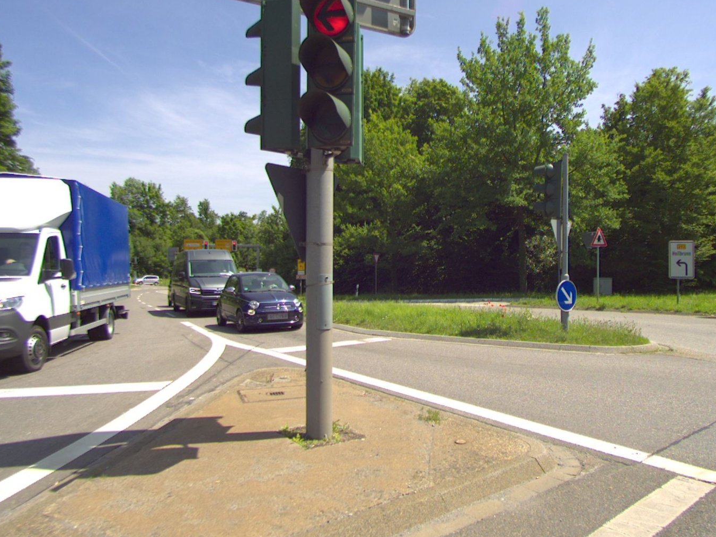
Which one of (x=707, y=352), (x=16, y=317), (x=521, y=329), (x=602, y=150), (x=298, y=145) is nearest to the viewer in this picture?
(x=298, y=145)

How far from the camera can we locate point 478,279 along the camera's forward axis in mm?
39391

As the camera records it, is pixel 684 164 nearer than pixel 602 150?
No

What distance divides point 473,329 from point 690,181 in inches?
997

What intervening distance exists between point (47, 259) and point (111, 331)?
589 cm

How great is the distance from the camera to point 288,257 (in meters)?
57.8

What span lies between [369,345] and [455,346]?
1628 millimetres

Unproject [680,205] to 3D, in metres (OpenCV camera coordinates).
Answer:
(20.08, -3.79, 31.90)

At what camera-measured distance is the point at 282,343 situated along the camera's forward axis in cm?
1062

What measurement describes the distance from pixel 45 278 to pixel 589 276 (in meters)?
35.6

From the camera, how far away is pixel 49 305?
875cm

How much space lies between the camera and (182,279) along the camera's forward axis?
19693mm

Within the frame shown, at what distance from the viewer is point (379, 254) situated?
3933 cm

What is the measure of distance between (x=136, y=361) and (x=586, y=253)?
29895 millimetres

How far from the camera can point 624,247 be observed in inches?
1347

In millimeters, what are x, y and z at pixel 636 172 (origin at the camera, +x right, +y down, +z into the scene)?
(18177, -6065, 33560)

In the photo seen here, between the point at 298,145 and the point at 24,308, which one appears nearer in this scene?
the point at 298,145

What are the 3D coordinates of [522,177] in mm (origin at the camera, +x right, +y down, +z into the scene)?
(9226, -4887, 29029)

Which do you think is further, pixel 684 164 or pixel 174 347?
pixel 684 164

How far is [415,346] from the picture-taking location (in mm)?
10018

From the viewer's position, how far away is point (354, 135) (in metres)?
3.89

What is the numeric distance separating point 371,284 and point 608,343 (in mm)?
36497

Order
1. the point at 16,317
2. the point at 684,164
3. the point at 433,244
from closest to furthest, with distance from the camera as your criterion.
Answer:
the point at 16,317 < the point at 684,164 < the point at 433,244
